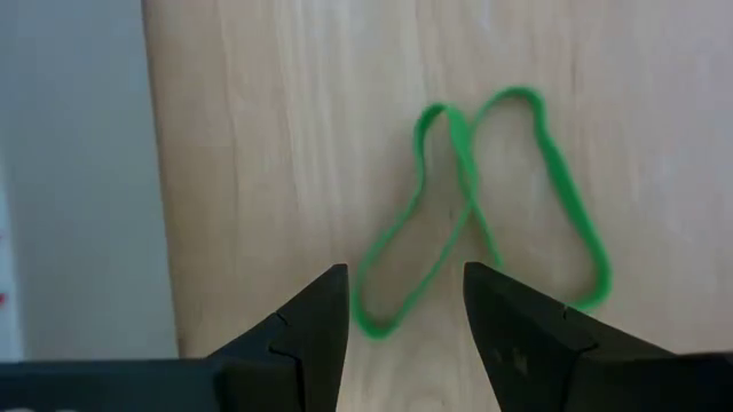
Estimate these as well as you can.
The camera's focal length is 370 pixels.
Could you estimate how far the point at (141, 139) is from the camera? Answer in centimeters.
11.7 centimeters.

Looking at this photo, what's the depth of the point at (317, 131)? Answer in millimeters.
122 millimeters.

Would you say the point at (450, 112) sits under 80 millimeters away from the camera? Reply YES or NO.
NO.

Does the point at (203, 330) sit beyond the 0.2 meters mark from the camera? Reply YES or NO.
NO.

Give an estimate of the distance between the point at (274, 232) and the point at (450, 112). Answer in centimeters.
7.0 centimeters.

